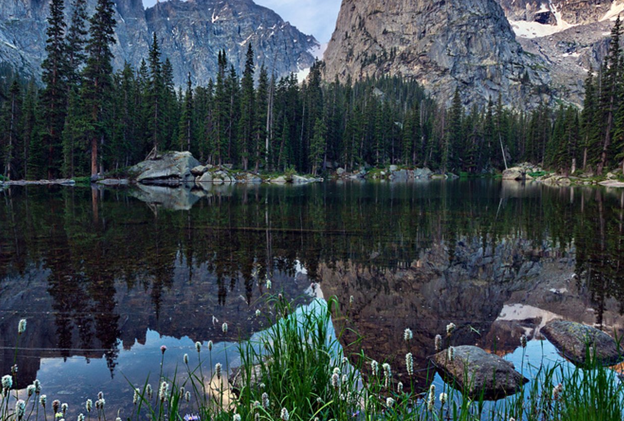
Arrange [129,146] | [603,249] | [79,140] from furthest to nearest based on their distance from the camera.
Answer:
[129,146], [79,140], [603,249]

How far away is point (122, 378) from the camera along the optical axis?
5.49 metres

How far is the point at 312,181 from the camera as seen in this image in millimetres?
70314

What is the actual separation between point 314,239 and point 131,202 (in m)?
17.5

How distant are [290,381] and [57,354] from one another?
4.20 metres

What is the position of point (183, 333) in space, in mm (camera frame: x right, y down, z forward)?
(-2331, 2178, 7096)

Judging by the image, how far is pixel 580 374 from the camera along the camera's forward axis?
6728mm

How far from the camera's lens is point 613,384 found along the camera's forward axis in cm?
411

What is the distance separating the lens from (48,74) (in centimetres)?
4621

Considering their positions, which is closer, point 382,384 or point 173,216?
point 382,384

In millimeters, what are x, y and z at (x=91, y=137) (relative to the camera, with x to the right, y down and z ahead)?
(-26576, -8746, 44645)

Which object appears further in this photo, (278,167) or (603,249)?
(278,167)

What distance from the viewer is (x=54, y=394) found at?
196 inches

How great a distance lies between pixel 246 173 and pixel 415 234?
162 ft

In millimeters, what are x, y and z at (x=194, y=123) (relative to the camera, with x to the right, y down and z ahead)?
(-22350, -16522, 72187)

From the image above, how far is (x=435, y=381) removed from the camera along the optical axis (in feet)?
19.5

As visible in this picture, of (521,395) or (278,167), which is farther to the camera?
(278,167)

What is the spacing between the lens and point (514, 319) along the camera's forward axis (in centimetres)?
896

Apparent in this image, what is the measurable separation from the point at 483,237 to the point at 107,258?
14.8m

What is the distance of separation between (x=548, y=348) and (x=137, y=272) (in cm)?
933

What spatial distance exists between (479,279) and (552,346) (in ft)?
13.1

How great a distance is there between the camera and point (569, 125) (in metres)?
75.6

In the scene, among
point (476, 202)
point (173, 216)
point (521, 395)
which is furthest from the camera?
point (476, 202)
